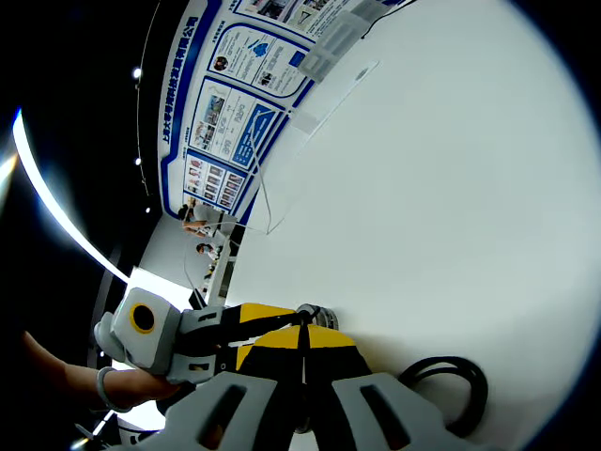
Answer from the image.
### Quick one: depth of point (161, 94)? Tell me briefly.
Depth: 1.59 m.

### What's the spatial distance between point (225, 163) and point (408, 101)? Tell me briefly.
Straight line: 2.90 m.

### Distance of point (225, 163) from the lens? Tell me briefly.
Somewhere near 2.62 m.

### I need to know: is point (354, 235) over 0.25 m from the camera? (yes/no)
No.

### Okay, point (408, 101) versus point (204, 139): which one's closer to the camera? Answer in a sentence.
Point (408, 101) sits closer.

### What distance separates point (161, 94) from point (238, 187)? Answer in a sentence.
They're about 1.95 m apart.

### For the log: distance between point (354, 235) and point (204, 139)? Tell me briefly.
Around 2.81 m, point to point.

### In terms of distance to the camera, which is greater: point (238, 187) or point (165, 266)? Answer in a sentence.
Point (165, 266) is farther.

